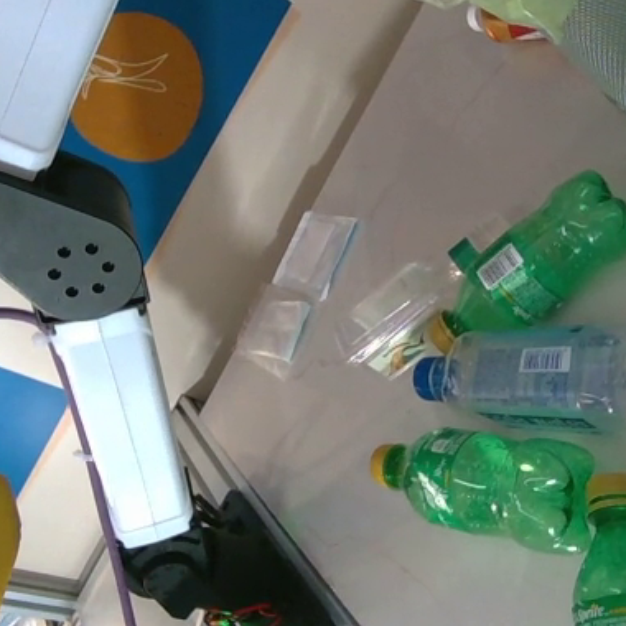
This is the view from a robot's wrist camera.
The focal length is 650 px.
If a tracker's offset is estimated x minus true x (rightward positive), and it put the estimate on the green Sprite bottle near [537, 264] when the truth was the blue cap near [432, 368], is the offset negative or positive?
positive
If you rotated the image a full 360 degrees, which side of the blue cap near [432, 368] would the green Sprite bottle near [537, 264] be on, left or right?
right
